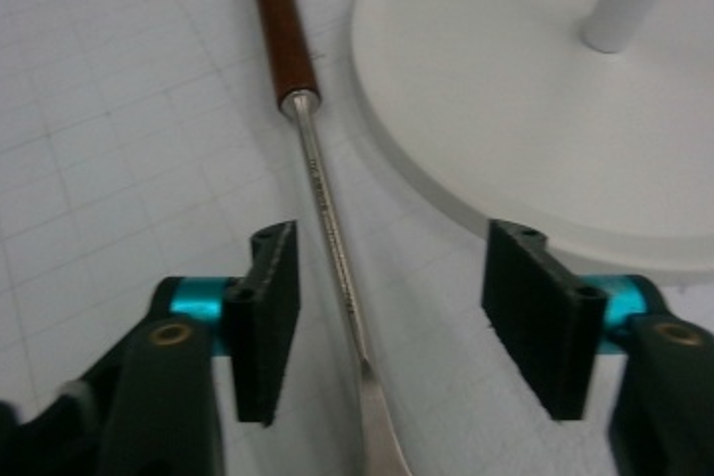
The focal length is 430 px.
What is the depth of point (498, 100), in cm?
16.2
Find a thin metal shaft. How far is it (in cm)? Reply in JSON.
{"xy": [374, 417], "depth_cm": 12.3}
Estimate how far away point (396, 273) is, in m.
0.14
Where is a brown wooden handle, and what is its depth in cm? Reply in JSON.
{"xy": [293, 76], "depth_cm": 16.2}
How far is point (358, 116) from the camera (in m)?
0.17
